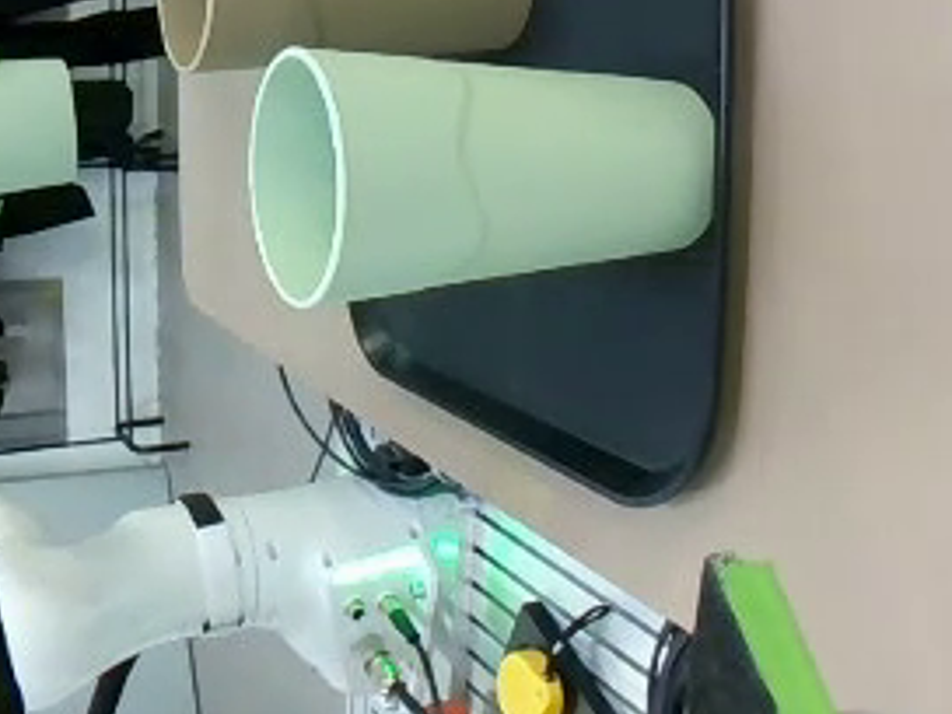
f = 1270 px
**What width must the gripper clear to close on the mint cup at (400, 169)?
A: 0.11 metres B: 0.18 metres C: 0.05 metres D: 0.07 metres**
D

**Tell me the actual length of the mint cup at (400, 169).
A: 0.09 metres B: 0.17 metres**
B

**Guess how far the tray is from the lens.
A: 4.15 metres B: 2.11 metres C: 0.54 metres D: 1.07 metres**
C

